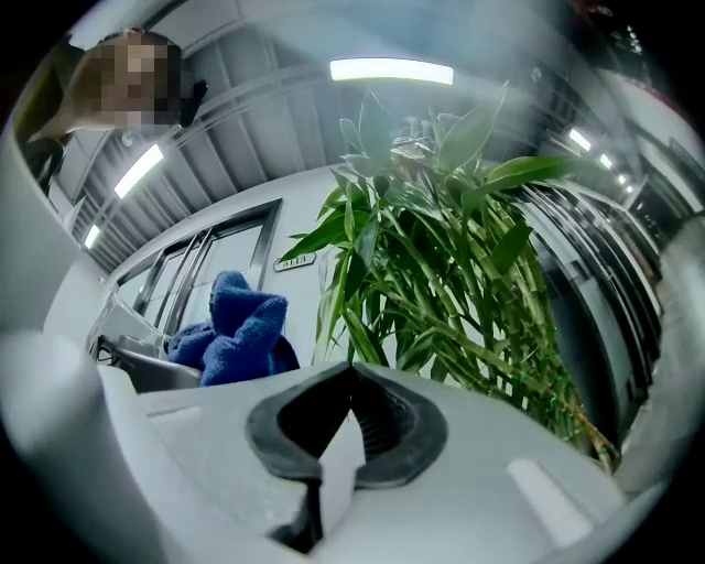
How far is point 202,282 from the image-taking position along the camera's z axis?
103.3 cm

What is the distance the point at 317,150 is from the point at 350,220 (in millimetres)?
2093

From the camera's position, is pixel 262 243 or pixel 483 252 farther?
pixel 262 243

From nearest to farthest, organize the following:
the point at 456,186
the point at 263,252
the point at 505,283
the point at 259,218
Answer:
the point at 505,283
the point at 456,186
the point at 263,252
the point at 259,218

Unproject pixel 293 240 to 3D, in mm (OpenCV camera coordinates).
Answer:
(-394, -263, 1033)

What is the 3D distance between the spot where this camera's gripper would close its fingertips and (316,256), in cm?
86.2

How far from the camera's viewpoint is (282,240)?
41.43 inches

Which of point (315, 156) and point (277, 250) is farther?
point (315, 156)

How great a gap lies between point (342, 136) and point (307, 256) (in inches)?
65.52

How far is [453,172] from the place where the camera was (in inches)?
10.99

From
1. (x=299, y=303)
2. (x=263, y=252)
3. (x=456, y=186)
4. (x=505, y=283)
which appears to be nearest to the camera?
(x=505, y=283)

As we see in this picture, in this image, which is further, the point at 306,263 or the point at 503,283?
the point at 306,263

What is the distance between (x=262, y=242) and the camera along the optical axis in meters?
1.039

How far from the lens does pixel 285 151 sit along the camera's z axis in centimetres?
158.9

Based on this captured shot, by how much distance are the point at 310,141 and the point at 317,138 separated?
0.097 metres

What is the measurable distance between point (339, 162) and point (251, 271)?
5.757 ft

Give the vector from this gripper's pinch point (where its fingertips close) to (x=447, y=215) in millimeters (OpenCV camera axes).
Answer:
(153, -155, 122)

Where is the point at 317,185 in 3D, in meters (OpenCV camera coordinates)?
(-0.353, -0.935, 1.477)

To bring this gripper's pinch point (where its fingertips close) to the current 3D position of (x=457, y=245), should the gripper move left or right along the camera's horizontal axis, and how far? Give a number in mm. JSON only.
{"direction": "right", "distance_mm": 156}

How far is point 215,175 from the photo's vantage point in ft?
5.135

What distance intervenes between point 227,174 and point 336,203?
2255 mm

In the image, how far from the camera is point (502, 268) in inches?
7.14

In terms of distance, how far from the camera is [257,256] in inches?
38.33

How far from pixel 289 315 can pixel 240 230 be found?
1129 millimetres

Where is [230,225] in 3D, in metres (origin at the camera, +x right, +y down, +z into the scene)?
(-1.214, -0.549, 1.373)

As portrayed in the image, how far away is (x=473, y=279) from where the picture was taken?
0.676ft

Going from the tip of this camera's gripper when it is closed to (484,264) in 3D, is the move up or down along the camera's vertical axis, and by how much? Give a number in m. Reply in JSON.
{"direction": "up", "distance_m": 0.074}
